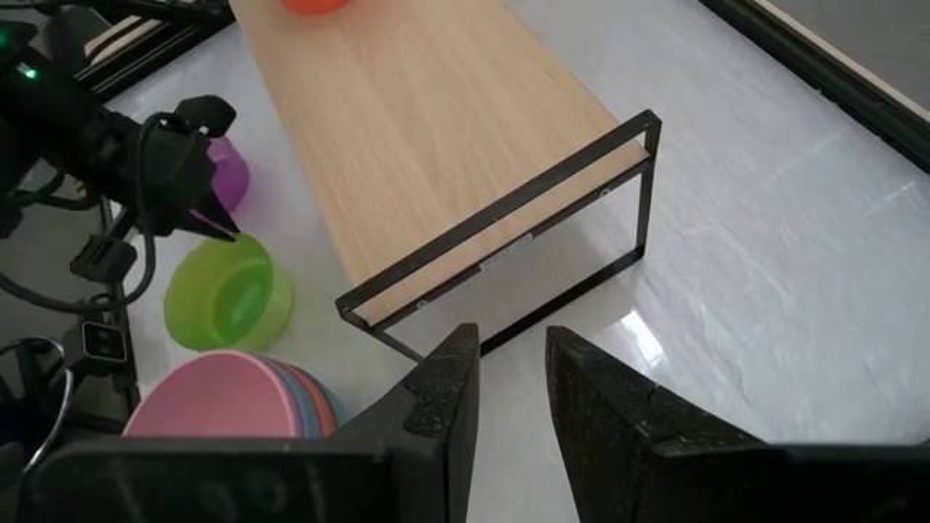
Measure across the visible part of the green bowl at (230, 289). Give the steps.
True size ≈ 12.8 cm
Edges: (167, 292), (292, 292)
Apparent size = 292 - 167 = 125 px
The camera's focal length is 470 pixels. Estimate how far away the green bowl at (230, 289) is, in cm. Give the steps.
Distance from the camera = focal length * true size / apparent size = 470 * 12.8 / 125 = 48.1 cm
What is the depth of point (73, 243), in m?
0.642
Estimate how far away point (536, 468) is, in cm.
36.4
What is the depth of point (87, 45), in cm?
81.7
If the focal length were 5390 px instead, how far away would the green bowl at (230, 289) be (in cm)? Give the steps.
Distance from the camera = focal length * true size / apparent size = 5390 * 12.8 / 125 = 551.9 cm
